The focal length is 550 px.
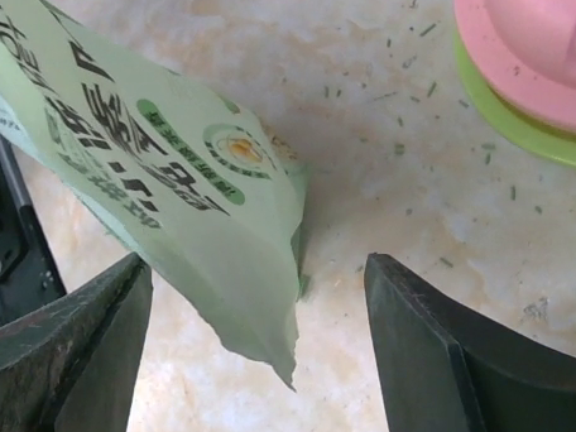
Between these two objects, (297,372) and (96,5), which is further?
(96,5)

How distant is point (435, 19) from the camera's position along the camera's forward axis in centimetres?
31.8

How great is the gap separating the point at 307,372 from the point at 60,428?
0.811 feet

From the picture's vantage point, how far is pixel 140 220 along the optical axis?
0.140m

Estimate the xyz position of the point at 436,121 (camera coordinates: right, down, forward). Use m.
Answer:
(0.083, -0.053, 0.307)

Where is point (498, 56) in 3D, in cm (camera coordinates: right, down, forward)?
(7.7, -5.9, 19.9)

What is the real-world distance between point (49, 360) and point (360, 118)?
0.276m

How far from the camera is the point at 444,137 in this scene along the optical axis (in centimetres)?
30.3

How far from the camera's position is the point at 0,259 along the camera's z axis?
1.595 ft

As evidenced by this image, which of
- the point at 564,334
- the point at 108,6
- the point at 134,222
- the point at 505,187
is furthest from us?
the point at 108,6

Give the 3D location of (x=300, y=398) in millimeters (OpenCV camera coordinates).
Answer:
(7, 105, 319)

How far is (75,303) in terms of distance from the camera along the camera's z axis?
105mm

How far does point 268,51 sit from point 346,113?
84mm

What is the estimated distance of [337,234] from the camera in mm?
326

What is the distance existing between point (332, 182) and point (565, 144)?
15.8cm

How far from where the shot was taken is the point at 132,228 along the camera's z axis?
139 mm

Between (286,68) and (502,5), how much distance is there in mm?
195

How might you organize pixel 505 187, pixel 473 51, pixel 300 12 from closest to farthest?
pixel 473 51 → pixel 505 187 → pixel 300 12

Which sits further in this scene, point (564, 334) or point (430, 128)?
point (430, 128)

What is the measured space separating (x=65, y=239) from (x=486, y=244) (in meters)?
0.342

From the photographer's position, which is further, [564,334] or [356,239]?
[356,239]

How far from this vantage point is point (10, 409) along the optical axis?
0.068m

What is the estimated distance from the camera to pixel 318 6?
14.36 inches
